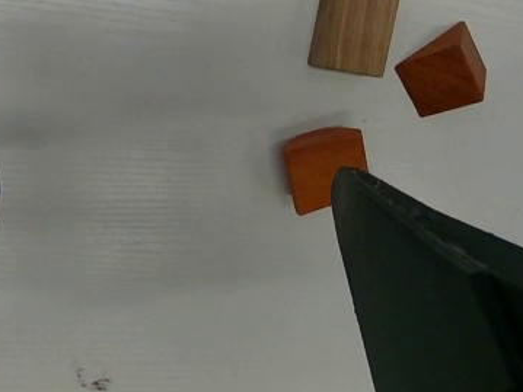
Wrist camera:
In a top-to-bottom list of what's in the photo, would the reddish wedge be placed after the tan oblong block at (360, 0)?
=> yes
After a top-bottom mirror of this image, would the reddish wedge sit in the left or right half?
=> right
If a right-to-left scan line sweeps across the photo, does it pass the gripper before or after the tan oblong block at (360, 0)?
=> after
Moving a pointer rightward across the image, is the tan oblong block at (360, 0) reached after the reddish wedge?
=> no
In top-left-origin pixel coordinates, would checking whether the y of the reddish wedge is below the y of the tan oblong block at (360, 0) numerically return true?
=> no
